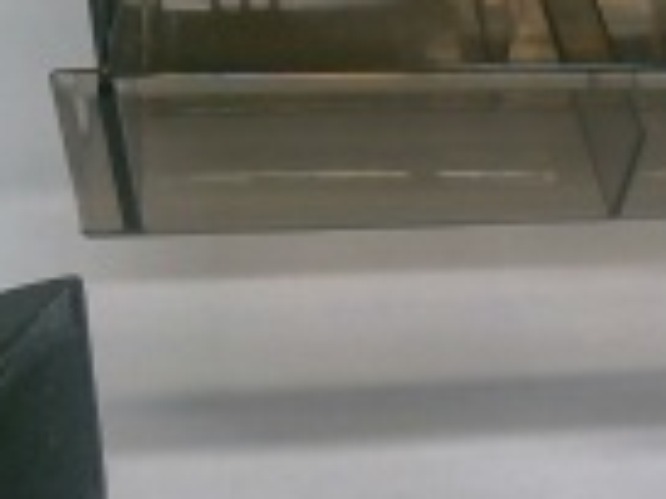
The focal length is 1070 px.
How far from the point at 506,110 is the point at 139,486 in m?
0.081

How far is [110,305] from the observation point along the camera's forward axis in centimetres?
19.6

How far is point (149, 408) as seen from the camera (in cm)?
18.0

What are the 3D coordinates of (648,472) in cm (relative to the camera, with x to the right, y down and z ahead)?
(5.3, 3.7, 17.1)

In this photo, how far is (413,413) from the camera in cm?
18.0

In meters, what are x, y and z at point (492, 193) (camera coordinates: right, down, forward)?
(0.024, -0.008, 0.160)

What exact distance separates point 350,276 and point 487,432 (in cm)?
4.2

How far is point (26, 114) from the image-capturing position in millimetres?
232

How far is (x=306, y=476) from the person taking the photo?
171 millimetres

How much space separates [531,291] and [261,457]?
6.2 centimetres

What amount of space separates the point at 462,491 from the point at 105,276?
7.8cm

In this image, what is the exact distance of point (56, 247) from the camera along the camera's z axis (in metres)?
0.206

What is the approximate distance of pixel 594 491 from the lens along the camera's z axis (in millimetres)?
169

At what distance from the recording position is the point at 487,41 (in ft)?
0.680

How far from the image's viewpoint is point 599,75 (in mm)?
145

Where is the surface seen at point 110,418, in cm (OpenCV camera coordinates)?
(-3.6, 2.8, 17.8)
